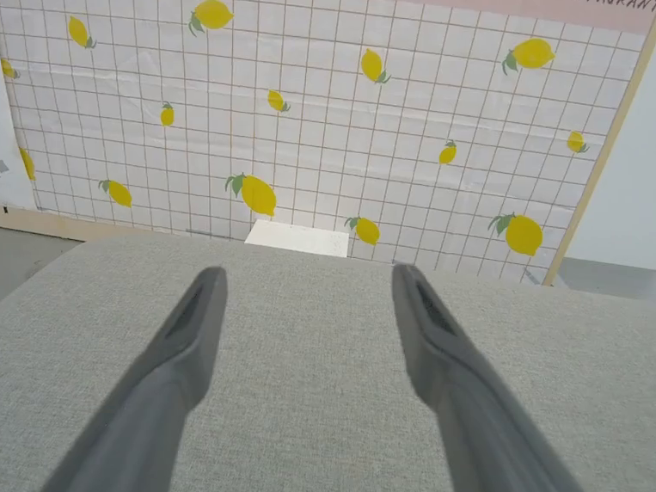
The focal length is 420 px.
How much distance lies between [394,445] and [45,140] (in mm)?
1045

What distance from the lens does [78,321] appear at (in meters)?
0.322

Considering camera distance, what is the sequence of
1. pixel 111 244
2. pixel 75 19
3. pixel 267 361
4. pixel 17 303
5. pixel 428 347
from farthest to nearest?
1. pixel 75 19
2. pixel 111 244
3. pixel 17 303
4. pixel 267 361
5. pixel 428 347

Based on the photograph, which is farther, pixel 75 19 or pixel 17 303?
pixel 75 19

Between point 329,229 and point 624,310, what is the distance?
63.5cm

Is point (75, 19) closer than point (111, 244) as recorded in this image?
No

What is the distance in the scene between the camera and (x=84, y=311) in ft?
1.097

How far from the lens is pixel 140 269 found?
399 millimetres

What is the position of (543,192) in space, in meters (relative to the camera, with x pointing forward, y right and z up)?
(0.909, 0.447, 0.113)

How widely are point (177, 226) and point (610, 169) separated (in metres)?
1.057

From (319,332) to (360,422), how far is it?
0.291 feet

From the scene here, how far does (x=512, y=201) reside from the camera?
36.32 inches

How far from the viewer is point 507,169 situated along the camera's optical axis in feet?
2.923

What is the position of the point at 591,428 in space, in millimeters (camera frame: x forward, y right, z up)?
(286, 174, -121)

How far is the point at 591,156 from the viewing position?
2.845 feet

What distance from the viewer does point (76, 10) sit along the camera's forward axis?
790 mm

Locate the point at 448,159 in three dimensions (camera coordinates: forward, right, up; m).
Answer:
(0.891, 0.246, 0.180)

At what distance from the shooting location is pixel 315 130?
0.880 meters

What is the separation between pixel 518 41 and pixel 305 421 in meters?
0.791

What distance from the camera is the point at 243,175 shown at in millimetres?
940

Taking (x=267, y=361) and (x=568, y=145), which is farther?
(x=568, y=145)

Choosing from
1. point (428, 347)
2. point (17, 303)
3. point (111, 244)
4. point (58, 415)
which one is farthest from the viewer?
point (111, 244)

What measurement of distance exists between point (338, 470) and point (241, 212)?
80.5 centimetres
